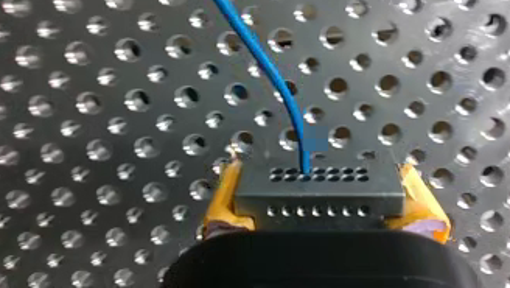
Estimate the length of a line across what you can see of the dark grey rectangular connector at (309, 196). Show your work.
Physical size ≈ 4.2 cm
Opposite edges: (235, 196), (403, 196)
Apparent size = 403 - 235 = 168 px
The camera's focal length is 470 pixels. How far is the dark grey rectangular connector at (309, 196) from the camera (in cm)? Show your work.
Distance = focal length × physical size / apparent size = 470 × 4.2 / 168 = 11.8 cm
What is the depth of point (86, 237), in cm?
20.7
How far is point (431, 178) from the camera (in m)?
0.195
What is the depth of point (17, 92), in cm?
19.0
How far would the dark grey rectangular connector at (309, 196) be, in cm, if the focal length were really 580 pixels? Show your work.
Distance = focal length × physical size / apparent size = 580 × 4.2 / 168 = 14.5 cm
